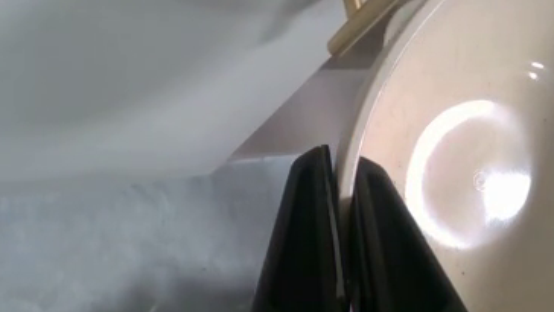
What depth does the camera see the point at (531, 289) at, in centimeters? 17cm
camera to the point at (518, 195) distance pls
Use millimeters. 177mm
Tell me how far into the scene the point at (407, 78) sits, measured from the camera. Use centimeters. 15cm
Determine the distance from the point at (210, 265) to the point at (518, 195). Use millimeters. 624mm
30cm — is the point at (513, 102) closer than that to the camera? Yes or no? yes
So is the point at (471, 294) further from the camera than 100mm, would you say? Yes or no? yes
